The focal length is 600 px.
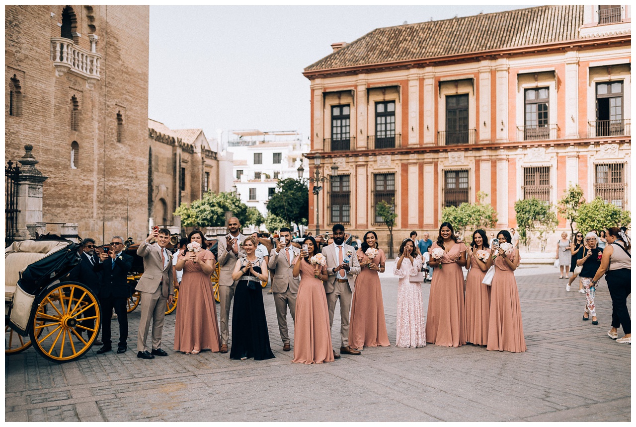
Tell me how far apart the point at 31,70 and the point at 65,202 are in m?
5.71

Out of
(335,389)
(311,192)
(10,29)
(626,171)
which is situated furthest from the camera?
(311,192)

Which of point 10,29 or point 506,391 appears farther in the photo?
point 10,29

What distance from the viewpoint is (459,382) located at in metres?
6.96

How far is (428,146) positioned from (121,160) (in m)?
17.3

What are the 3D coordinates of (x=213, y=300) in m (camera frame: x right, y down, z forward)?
(-1.60, 1.34, 9.20)

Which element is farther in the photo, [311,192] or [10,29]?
[311,192]

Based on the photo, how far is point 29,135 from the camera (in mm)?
23125

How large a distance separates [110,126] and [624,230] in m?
22.3

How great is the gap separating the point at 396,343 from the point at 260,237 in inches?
201

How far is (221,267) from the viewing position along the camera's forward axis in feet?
30.5

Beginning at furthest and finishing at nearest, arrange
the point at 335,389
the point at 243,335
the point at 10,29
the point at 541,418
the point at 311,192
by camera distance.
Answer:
the point at 311,192, the point at 10,29, the point at 243,335, the point at 335,389, the point at 541,418

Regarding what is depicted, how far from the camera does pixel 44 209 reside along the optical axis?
24.4 m

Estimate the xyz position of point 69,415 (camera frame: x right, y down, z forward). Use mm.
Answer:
(-2420, 1966, 5840)

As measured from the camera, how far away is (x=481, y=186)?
34.5 m

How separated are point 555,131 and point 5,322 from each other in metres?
31.4

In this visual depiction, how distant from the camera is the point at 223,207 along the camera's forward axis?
48125mm

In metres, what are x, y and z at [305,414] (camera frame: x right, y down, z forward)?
(-0.12, 1.94, 5.77)

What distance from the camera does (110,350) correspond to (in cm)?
895

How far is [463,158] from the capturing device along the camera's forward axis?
3500 centimetres

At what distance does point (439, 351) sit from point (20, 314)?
577 cm

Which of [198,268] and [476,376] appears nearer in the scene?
[476,376]

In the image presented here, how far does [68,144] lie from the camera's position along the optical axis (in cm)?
2561
